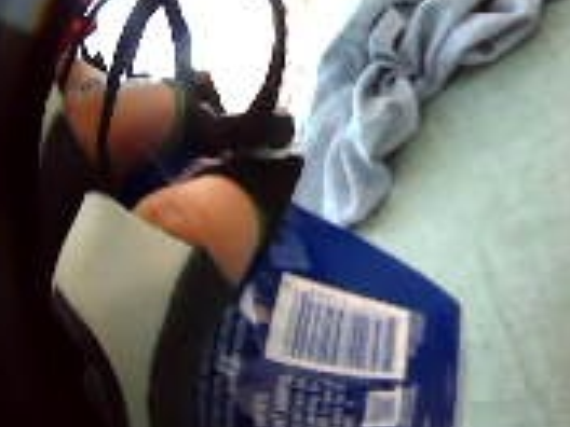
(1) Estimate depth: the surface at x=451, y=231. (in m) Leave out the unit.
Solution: 0.139
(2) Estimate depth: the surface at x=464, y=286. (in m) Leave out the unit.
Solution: 0.126
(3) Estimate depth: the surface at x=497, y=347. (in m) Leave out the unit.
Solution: 0.102
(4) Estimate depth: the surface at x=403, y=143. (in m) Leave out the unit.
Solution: 0.194
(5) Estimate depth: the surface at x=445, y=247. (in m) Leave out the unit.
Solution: 0.143
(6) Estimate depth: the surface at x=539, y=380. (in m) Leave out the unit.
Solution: 0.076
